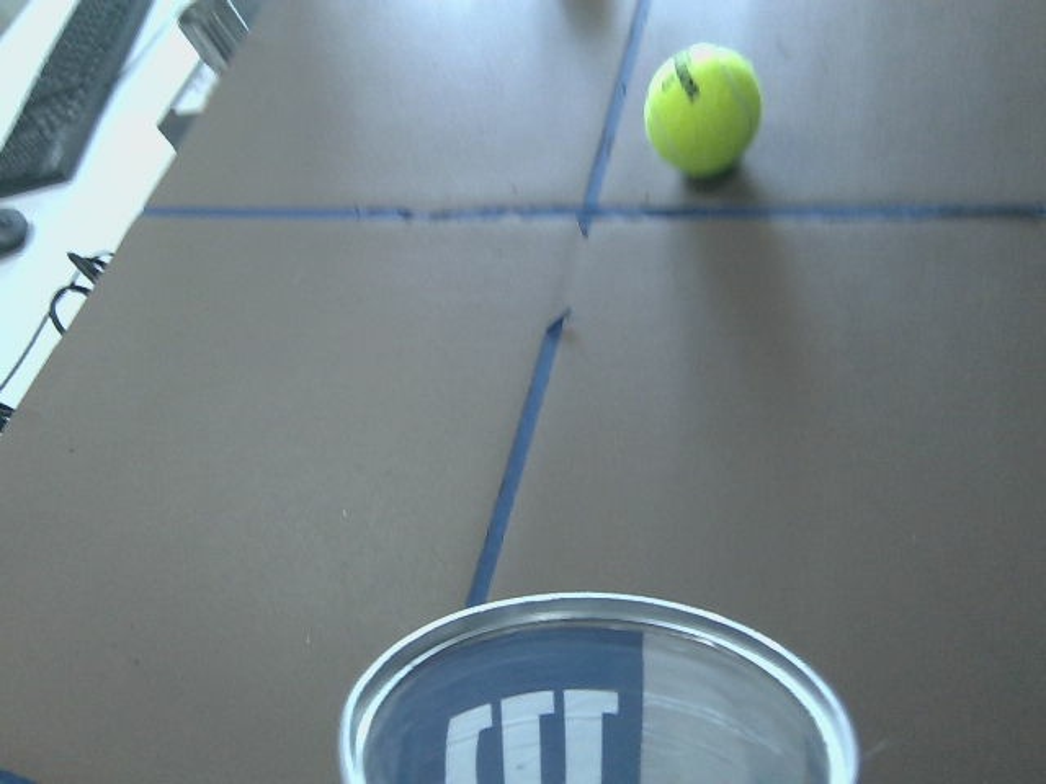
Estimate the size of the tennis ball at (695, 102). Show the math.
Physical size ≈ 7.0 cm
Edge pixels: (654, 75), (750, 139)
Apparent size = √((750 − 654)² + (139 − 75)²) = 115 px
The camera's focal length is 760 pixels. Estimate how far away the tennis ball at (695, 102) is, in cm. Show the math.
Depth = focal length × physical size ÷ apparent size = 760 × 7.0 ÷ 115 = 46.3 cm
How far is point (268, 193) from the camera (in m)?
0.616
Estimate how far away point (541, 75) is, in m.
0.592
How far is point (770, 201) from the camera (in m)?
0.459
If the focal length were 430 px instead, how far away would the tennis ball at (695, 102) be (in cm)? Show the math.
Depth = focal length × physical size ÷ apparent size = 430 × 7.0 ÷ 115 = 26.2 cm
